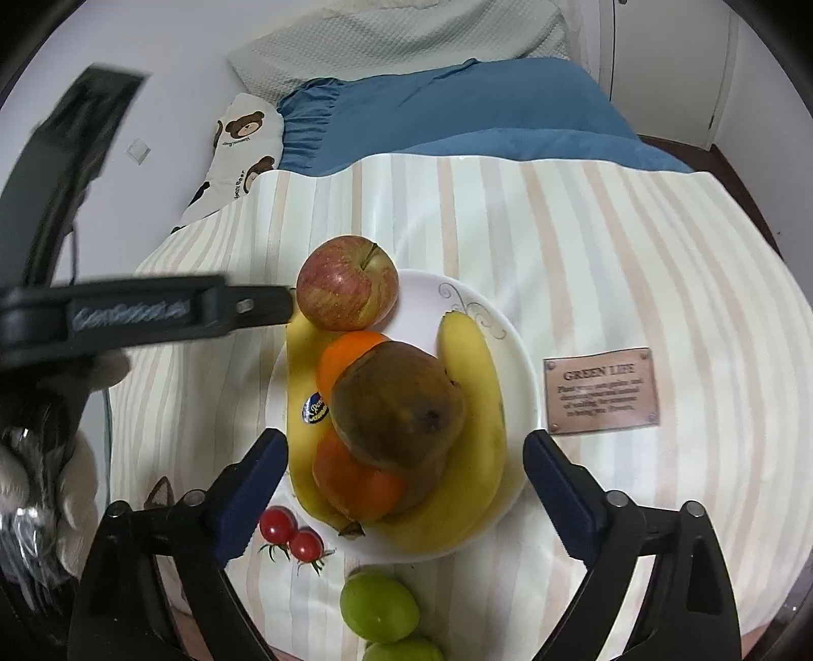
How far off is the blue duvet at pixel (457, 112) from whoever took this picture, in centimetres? 73.2 cm
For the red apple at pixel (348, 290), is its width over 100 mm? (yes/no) no
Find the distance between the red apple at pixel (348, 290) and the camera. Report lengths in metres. 0.174 m
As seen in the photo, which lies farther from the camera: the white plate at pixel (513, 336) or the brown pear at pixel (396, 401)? the white plate
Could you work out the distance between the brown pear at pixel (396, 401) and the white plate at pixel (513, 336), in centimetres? 9.4 cm
